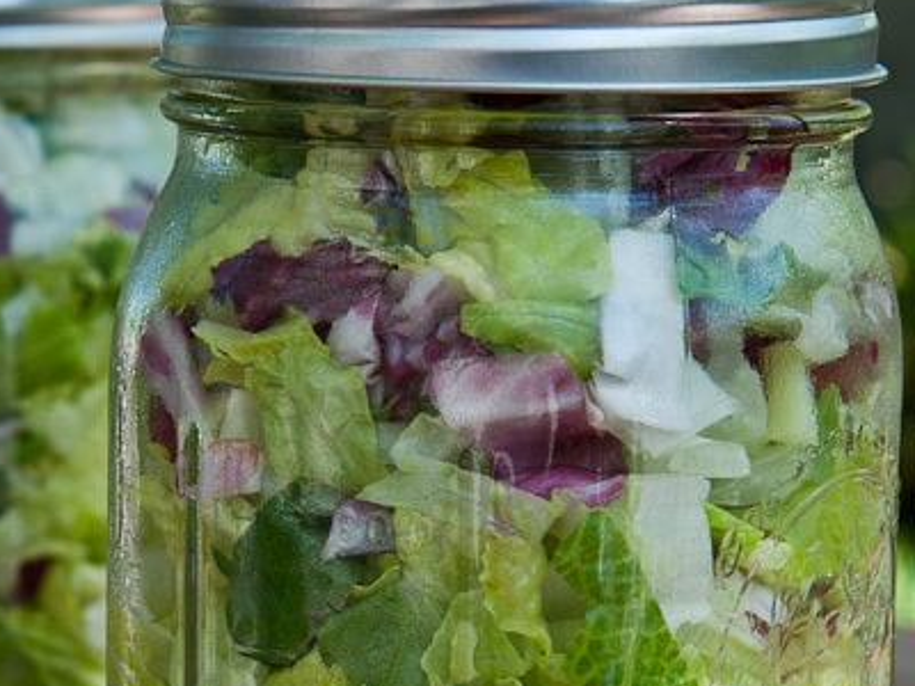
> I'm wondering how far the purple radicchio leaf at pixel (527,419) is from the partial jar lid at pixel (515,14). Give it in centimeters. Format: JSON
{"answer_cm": 5}
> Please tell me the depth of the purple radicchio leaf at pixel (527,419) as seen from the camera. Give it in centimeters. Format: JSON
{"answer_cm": 45}
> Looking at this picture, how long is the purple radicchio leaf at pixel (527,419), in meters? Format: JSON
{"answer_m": 0.03}
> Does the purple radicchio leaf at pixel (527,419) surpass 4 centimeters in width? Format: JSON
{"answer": false}
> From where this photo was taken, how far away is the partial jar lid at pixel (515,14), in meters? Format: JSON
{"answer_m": 0.44}
